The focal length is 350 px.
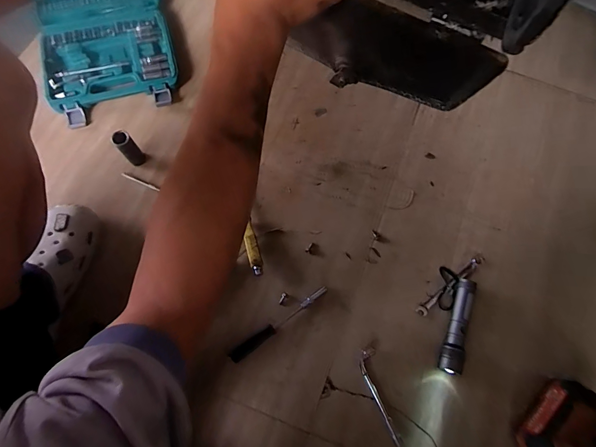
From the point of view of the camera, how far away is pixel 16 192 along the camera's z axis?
12.69 inches

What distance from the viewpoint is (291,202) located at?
0.628 m

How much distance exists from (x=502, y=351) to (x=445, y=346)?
127 millimetres

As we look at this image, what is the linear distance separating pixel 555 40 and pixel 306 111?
20.50 inches

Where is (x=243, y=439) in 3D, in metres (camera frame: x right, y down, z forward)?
(-0.079, 0.313, 0.514)

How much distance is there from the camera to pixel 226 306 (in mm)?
570

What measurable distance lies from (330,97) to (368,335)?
1.435 feet

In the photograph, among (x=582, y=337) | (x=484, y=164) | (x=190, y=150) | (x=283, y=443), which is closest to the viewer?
(x=190, y=150)

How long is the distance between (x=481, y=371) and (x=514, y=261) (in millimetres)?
187

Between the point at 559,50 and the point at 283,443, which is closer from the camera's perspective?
the point at 283,443

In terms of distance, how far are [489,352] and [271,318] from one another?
1.169 ft

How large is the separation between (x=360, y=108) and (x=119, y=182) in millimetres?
463

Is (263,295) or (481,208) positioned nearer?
(263,295)

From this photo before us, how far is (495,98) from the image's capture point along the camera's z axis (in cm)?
70.6

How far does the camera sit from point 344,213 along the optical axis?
625 millimetres

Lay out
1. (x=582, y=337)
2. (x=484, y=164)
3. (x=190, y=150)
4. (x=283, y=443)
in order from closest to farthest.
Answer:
(x=190, y=150), (x=283, y=443), (x=582, y=337), (x=484, y=164)

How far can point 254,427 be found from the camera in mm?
515

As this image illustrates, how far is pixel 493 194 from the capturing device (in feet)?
2.115

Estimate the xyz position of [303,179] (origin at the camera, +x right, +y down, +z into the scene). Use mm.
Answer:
(10, -81, 645)

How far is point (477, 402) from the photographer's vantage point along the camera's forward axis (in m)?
0.519

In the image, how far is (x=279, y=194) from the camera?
0.632 m

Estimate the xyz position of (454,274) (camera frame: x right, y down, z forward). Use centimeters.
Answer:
(26.0, 8.4, 59.1)

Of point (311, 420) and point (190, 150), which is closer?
point (190, 150)
